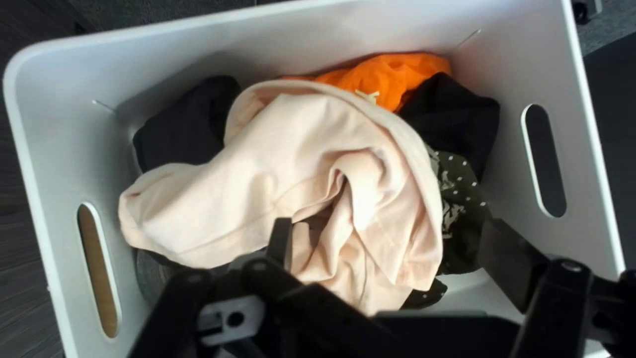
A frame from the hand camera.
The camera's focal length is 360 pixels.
From the camera's point of view, how much farther is the orange cloth at (398, 74) than the spot at pixel (548, 33)? Answer in a sentence.
=> With the spot at pixel (548, 33) set to zero depth, the orange cloth at (398, 74) sits at 6.7 centimeters.
From the camera's point of view, how much farther is the dark green patterned cloth at (460, 198) than the spot at pixel (73, 322)? Answer in a sentence.
=> With the spot at pixel (73, 322) set to zero depth, the dark green patterned cloth at (460, 198) sits at 11.0 centimeters.
From the camera's point of view, how much farther is the spot at pixel (44, 289) than the spot at pixel (286, 140)? Answer in a sentence.
=> With the spot at pixel (286, 140) set to zero depth, the spot at pixel (44, 289) sits at 43.4 centimeters.
From the camera's point of view, how much farther is the spot at pixel (90, 79) than the crumpled pale pink cloth at (278, 149)? Answer in a sentence.
=> With the crumpled pale pink cloth at (278, 149) set to zero depth, the spot at pixel (90, 79) sits at 3.9 centimeters.
Please compute the straight-line distance between the crumpled pale pink cloth at (278, 149) and the dark green patterned cloth at (460, 198). Answer in a sentence.
=> The vector from the crumpled pale pink cloth at (278, 149) to the dark green patterned cloth at (460, 198) has a length of 19.4 centimeters.
How far do you reckon the spot at pixel (73, 322) is from the orange cloth at (398, 74)? Answer in a sentence.
=> Going straight from the spot at pixel (73, 322) to the orange cloth at (398, 74) covers 32.0 centimeters.
What depth does the camera see the spot at pixel (313, 188) at? Answer in a sentence.
=> In this image, the depth of the spot at pixel (313, 188) is roughly 23.0 centimeters.
Work out how far the spot at pixel (238, 214) is from the spot at pixel (44, 289). Answer in a sentence.
=> Between the spot at pixel (238, 214) and the spot at pixel (44, 289), the distance is 63.6 centimeters.
